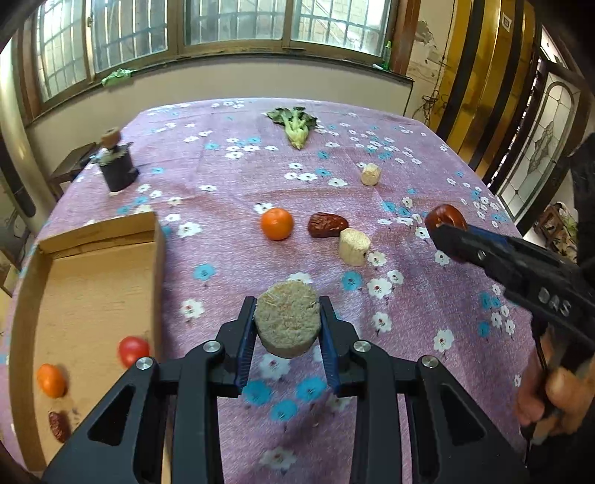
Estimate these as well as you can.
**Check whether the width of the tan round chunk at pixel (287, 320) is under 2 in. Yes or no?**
yes

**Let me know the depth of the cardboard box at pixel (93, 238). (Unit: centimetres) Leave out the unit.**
19.5

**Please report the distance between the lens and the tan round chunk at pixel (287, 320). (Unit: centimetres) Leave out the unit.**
9.7

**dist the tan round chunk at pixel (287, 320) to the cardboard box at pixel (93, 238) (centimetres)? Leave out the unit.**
24.6

